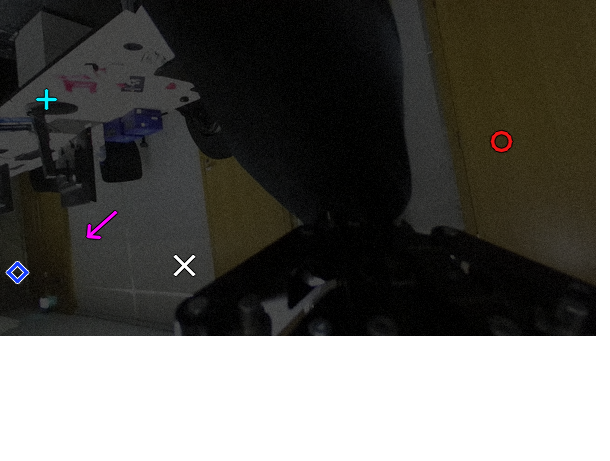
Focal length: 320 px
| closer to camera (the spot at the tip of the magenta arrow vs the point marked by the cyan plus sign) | The point marked by the cyan plus sign. |
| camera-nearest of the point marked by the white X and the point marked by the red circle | The point marked by the red circle. |
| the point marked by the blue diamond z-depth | 587 cm. |
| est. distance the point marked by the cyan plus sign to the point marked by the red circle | 255 cm. |
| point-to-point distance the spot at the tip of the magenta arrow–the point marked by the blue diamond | 247 cm. |
